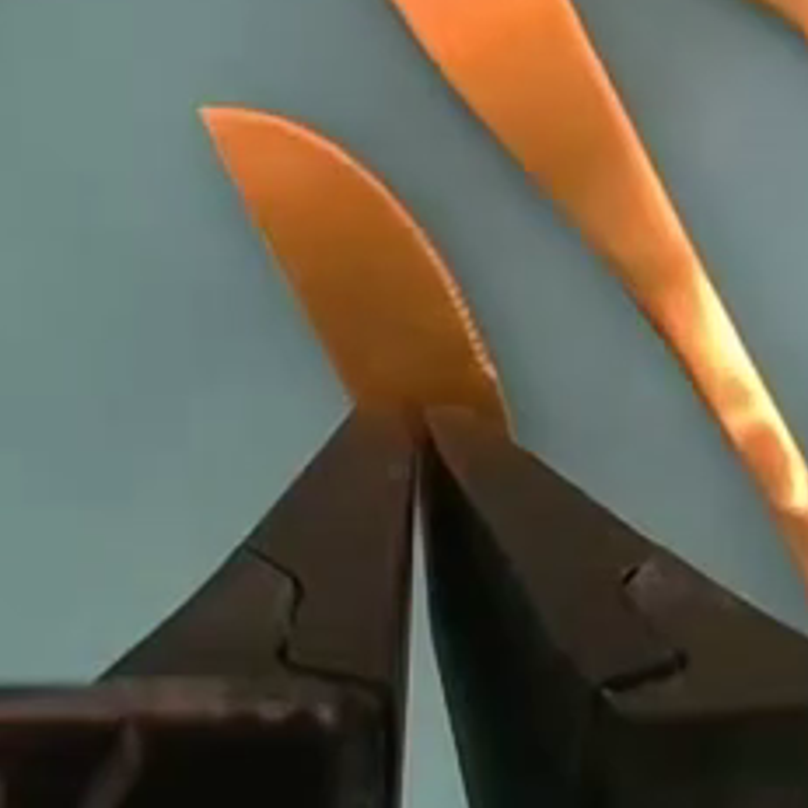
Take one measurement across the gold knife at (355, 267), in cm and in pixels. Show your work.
Actual size ≈ 1.5 cm
Endpoints: (295, 303), (422, 228)
Apparent size = √((422 − 295)² + (303 − 228)²) = 147 px
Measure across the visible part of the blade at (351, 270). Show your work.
Actual size ≈ 1.4 cm
Endpoints: (299, 300), (421, 231)
Apparent size = √((421 − 299)² + (300 − 231)²) = 140 px
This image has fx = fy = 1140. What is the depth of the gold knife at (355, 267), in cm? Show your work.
Depth = focal length × actual size / apparent size = 1140 × 1.5 / 147 = 11.6 cm
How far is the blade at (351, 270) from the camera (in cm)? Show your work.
Depth = focal length × actual size / apparent size = 1140 × 1.4 / 140 = 11.4 cm
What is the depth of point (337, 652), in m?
0.06
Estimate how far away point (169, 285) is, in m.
0.12
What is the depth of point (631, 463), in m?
0.11
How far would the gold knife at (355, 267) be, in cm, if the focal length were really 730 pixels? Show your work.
Depth = focal length × actual size / apparent size = 730 × 1.5 / 147 = 7.4 cm
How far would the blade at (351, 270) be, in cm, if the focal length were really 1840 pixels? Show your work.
Depth = focal length × actual size / apparent size = 1840 × 1.4 / 140 = 18.4 cm
